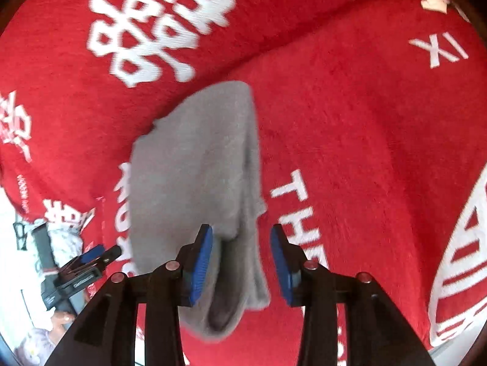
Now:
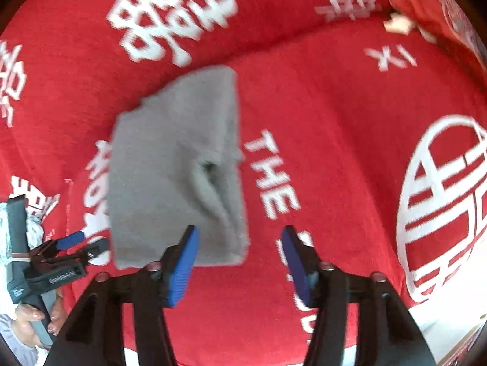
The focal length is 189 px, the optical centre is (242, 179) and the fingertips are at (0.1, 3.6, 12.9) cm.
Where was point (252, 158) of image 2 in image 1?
[277, 208]
